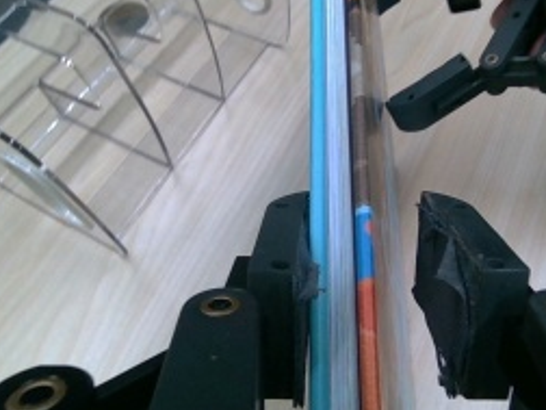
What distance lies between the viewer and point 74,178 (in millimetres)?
406

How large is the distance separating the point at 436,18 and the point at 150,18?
0.932 feet

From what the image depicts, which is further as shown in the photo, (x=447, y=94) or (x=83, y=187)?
(x=83, y=187)

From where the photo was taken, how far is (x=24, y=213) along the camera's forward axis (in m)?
0.395

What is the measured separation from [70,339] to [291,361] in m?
0.308

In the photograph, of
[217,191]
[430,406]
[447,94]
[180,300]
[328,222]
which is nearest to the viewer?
[328,222]

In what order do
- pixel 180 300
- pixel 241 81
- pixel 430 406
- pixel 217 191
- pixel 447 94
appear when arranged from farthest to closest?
pixel 241 81 → pixel 217 191 → pixel 180 300 → pixel 430 406 → pixel 447 94

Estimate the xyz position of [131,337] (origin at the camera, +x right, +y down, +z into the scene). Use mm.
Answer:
(-97, 92, 339)

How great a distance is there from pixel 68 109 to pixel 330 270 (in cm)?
41.1

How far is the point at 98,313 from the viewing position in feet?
1.148

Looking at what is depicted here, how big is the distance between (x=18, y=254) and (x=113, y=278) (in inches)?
3.12

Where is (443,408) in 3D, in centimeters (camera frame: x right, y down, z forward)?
(11.0, 13.2, 29.2)

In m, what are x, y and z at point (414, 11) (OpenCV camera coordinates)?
(0.143, -0.193, 0.459)

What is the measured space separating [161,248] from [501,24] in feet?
0.902

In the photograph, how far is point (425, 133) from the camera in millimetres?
390

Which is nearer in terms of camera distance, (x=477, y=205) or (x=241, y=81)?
(x=477, y=205)

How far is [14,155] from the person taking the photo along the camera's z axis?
267 mm

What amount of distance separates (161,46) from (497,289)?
17.74 inches

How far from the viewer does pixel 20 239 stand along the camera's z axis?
0.385 meters

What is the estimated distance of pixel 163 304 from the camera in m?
0.347

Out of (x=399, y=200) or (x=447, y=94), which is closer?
(x=447, y=94)

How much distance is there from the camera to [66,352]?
339 millimetres

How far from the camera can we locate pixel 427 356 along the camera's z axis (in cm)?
30.7
